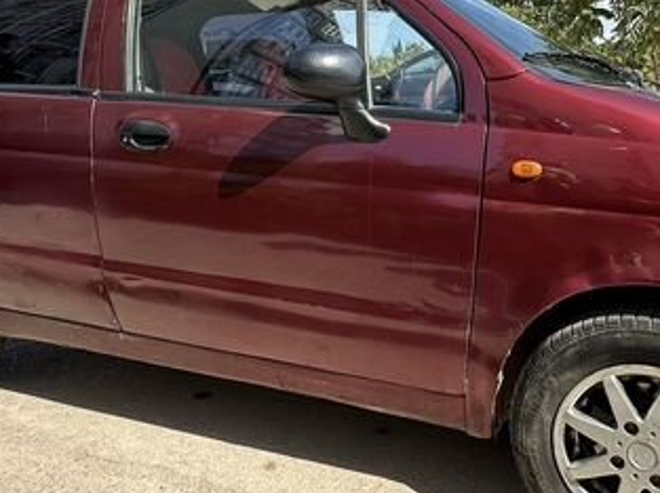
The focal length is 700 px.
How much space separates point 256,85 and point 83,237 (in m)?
0.92

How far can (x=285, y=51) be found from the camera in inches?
95.6

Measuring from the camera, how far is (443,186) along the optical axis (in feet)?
6.74

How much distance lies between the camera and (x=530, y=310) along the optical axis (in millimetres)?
2020

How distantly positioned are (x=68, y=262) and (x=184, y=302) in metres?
0.56

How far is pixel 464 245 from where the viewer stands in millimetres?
2067

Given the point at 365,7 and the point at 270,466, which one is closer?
the point at 365,7

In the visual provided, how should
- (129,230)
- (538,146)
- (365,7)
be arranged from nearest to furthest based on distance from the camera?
(538,146), (365,7), (129,230)

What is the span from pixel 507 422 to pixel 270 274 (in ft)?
3.21

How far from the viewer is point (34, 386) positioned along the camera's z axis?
12.1 ft

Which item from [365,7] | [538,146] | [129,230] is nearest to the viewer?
[538,146]

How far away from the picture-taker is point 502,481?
2.60 metres

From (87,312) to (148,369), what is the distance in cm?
89

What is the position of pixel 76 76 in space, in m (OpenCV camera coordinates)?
(-0.93, -0.66, 2.76)

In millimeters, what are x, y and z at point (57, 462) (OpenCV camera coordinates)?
(-996, 792, 2969)

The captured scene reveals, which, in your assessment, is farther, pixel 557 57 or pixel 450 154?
pixel 557 57

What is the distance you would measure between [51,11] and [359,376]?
1.88m

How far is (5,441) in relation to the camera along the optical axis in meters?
3.16

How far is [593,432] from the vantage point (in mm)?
2028

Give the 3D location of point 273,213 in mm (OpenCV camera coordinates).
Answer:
(-173, -119, 2360)

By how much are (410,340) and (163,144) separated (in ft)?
3.55

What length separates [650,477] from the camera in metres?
1.98

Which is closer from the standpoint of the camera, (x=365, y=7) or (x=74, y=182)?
(x=365, y=7)
